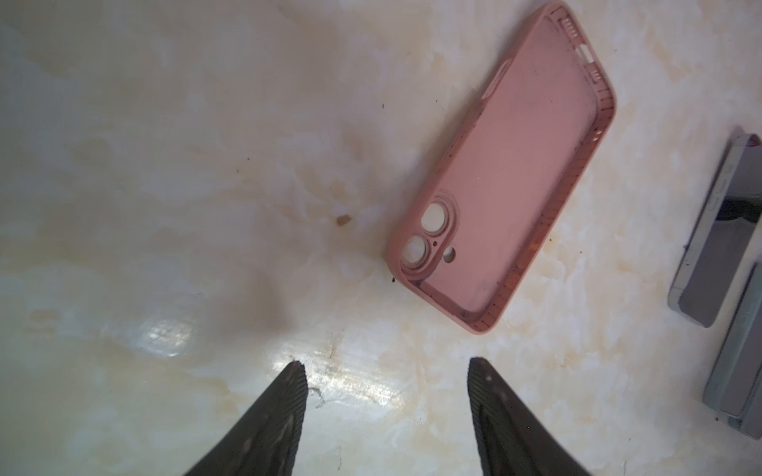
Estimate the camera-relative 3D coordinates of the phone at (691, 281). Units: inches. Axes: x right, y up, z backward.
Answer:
9.6, -1.6, -8.3
